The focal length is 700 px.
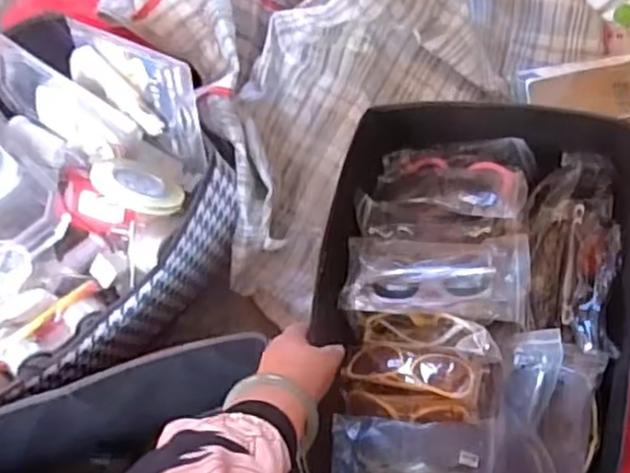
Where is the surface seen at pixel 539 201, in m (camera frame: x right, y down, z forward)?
(0.264, -0.042, 0.789)

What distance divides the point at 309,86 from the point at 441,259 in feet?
1.092

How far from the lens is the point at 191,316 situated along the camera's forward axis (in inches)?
37.66

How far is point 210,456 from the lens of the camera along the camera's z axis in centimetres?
43.1

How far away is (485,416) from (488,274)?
154mm

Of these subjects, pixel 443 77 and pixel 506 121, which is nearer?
pixel 506 121

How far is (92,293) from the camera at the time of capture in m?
0.821

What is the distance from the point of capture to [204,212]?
0.807 metres

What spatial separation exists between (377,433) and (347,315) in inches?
5.53

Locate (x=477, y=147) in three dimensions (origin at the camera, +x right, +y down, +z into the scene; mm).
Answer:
(195, -104, 816)

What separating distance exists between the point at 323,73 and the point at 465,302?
15.29 inches

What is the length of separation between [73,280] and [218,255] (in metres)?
0.160

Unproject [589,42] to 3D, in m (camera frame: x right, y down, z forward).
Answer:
(0.383, -0.270, 0.943)

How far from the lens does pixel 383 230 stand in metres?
0.782

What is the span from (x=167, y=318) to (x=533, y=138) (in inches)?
19.87

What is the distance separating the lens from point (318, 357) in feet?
2.022

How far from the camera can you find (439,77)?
0.958m

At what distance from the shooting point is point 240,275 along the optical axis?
885mm

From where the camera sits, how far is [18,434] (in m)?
0.799
